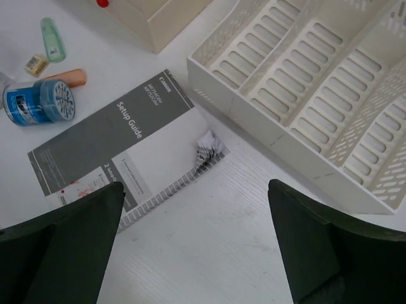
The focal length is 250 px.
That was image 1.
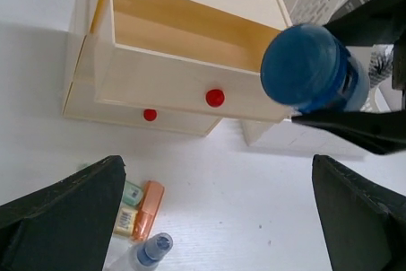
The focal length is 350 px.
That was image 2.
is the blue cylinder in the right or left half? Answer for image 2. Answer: right
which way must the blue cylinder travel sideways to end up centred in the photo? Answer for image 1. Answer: right
